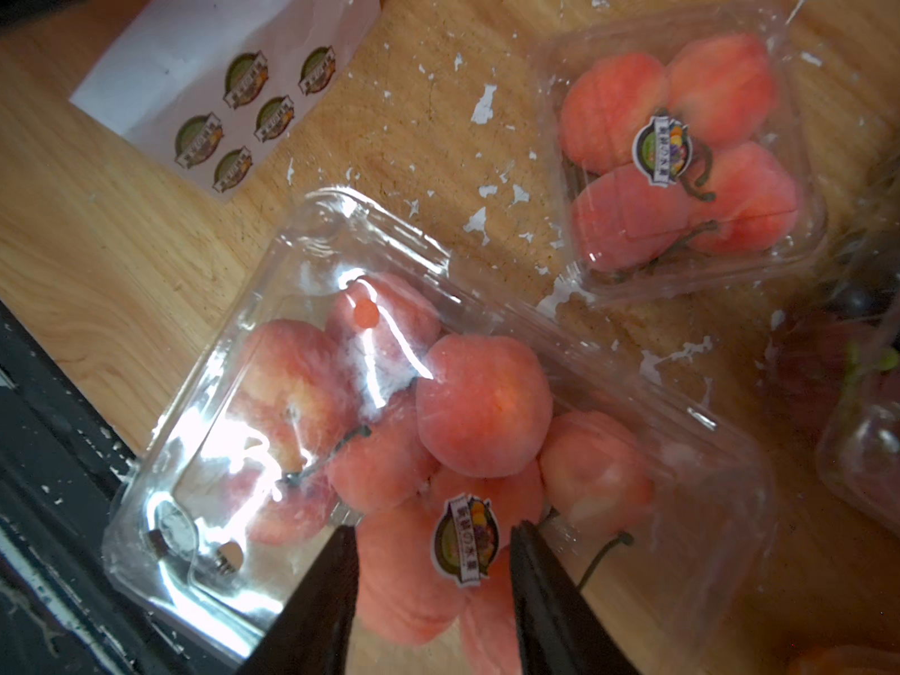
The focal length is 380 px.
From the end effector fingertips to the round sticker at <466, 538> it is 1.7 cm.
